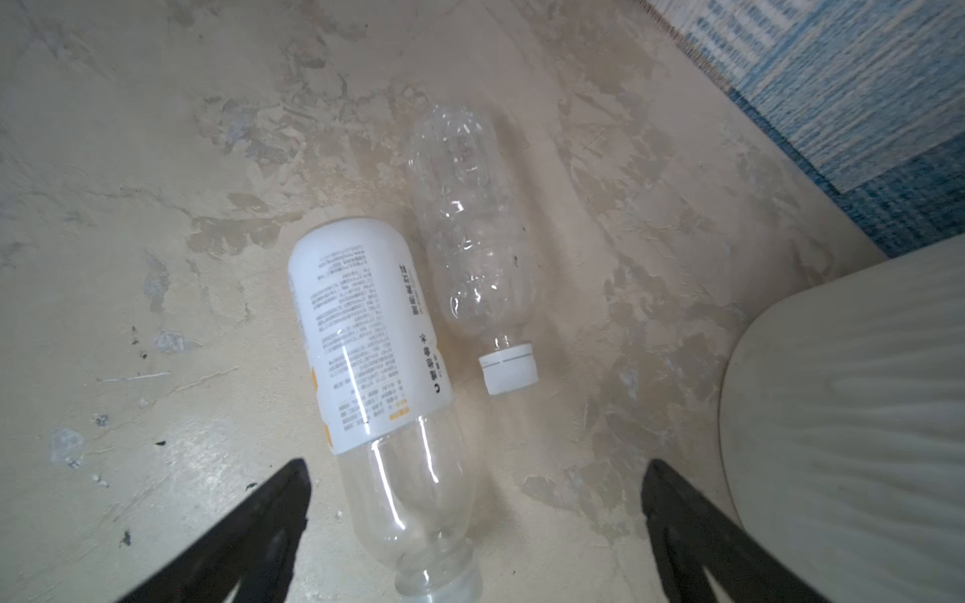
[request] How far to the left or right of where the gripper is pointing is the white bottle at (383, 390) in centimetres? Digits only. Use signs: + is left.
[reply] +4
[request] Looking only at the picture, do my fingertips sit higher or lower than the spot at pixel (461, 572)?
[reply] higher
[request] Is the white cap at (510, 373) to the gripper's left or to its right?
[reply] right
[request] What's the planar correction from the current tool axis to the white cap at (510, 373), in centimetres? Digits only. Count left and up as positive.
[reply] -2, -3
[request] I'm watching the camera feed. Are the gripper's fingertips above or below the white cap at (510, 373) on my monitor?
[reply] below
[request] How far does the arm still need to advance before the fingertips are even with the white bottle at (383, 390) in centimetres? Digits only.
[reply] 6
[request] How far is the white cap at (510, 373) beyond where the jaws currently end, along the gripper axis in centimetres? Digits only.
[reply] 8
